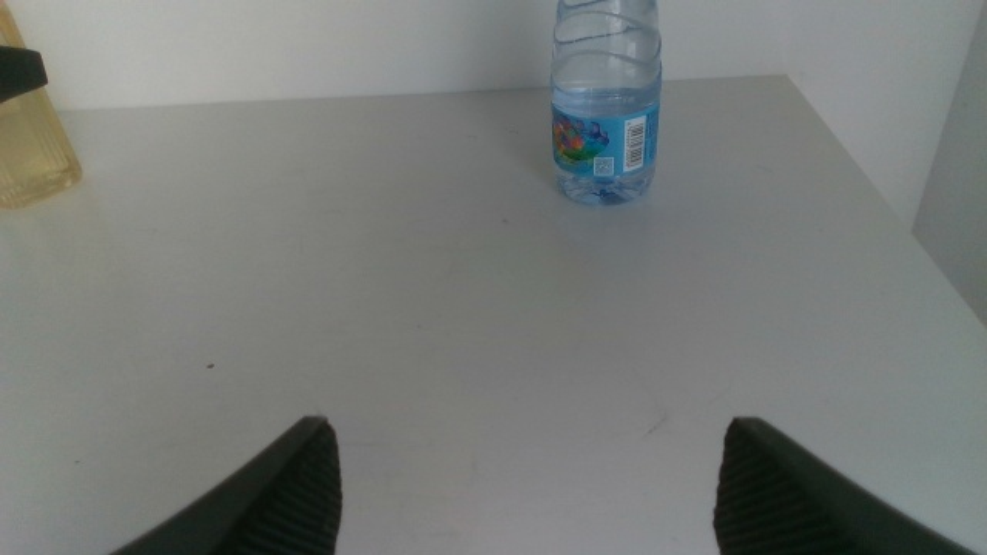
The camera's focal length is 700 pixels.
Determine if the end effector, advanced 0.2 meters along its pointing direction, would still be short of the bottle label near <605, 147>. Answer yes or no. Yes
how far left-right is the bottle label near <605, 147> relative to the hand 0.061 meters right to line up with the bottle label near <605, 147>.
